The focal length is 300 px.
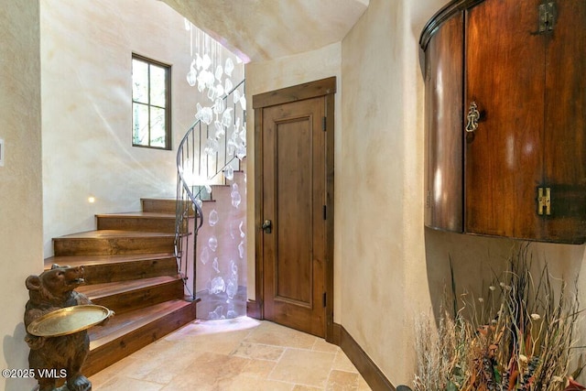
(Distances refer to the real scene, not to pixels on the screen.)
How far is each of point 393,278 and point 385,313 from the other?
253 mm

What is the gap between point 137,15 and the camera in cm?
445

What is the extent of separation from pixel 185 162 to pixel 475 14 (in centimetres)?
465

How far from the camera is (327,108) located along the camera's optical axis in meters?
2.59

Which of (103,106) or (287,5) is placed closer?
(287,5)

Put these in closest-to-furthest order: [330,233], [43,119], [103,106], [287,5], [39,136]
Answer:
1. [39,136]
2. [287,5]
3. [330,233]
4. [43,119]
5. [103,106]

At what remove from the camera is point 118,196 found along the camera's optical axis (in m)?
4.24

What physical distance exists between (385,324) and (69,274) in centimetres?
174

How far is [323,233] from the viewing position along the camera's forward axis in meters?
2.64

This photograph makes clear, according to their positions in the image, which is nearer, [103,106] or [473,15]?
[473,15]

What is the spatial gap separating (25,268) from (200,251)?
3211 millimetres

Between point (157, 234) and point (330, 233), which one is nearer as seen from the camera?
point (330, 233)

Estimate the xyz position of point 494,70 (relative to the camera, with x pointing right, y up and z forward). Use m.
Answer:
(0.76, 0.47, 1.12)

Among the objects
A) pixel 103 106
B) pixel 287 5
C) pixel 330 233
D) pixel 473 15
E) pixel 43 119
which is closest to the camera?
pixel 473 15

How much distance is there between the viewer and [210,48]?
16.8 ft

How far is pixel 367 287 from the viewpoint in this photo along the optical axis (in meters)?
2.05

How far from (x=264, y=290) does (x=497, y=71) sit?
263 cm

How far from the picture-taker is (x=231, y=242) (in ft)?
16.5

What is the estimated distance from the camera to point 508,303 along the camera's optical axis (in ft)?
4.32

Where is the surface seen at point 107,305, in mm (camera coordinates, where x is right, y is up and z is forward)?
(-1566, -928, 2518)

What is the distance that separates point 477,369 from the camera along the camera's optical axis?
124 cm

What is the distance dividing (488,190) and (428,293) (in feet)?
2.34

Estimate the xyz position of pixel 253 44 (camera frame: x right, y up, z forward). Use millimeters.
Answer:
(-366, 1388, 2738)
